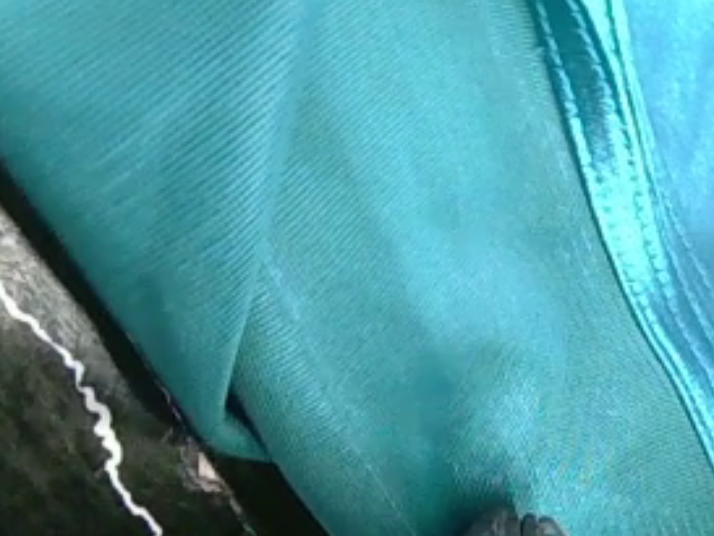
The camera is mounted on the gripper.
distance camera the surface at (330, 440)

About 0.127 metres.

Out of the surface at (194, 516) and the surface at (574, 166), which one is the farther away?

The surface at (574, 166).

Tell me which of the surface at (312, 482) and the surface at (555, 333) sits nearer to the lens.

The surface at (312, 482).

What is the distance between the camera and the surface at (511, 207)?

About 0.146 metres.

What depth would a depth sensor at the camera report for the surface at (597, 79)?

About 0.148 metres.

